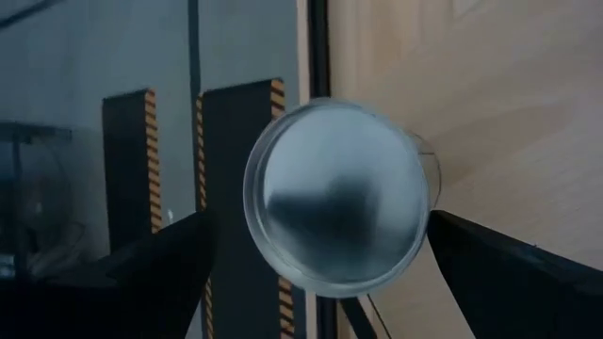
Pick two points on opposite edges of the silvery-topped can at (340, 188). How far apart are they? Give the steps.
True size ~ 6.6 cm
Edges: (295, 284), (376, 114)
Size in pixels = sqrt((376 - 295)**2 + (284 - 114)**2) = 188 px
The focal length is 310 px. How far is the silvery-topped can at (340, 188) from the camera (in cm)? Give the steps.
Distance from the camera = focal length * true size / size in pixels = 310 * 6.6 / 188 = 10.9 cm
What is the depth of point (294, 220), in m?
0.110
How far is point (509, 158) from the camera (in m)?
0.161
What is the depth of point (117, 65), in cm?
189.1
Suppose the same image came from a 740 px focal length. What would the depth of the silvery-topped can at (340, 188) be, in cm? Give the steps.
Distance from the camera = focal length * true size / size in pixels = 740 * 6.6 / 188 = 26.0 cm
